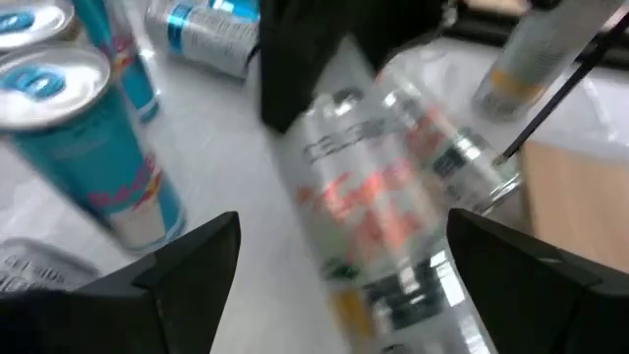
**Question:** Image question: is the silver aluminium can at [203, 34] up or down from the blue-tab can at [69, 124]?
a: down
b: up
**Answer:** b

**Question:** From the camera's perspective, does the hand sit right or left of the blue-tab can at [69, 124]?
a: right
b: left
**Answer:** a

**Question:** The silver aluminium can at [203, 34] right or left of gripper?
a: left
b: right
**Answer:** a

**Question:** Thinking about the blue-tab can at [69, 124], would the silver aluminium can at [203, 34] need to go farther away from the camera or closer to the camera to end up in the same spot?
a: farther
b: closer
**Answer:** b

